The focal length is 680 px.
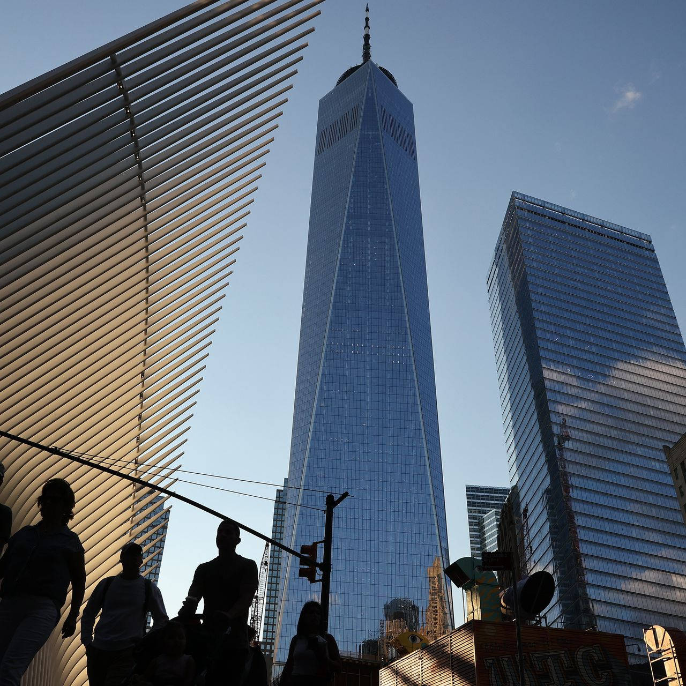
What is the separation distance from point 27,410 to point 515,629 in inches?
666

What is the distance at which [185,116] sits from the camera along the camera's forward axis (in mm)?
17766

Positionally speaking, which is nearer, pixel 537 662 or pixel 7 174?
pixel 7 174

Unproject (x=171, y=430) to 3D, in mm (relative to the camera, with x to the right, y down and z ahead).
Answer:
(-5953, 3046, 23609)

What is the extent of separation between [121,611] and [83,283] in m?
12.3

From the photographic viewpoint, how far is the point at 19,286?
51.7 ft

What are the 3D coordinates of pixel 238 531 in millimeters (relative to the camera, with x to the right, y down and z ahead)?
(-1034, 1873, 6734)

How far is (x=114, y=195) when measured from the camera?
55.3 ft

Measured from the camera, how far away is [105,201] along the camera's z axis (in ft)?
54.7

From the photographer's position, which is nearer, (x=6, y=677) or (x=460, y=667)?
(x=6, y=677)

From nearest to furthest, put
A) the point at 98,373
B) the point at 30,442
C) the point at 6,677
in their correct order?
the point at 6,677
the point at 30,442
the point at 98,373

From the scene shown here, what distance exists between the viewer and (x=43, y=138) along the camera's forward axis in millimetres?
14539

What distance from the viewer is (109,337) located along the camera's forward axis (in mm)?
19562

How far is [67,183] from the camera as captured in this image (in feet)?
50.6

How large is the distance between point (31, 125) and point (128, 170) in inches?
132

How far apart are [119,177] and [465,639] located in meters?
18.3

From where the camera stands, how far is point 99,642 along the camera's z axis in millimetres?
6836

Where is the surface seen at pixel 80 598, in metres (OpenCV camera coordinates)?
(-2.46, 2.39, 6.37)

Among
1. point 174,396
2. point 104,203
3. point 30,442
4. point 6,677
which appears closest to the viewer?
point 6,677

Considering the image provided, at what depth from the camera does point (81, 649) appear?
74.3 ft

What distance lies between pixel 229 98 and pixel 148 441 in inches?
458

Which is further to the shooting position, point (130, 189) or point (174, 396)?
point (174, 396)

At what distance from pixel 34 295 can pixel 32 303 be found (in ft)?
0.85
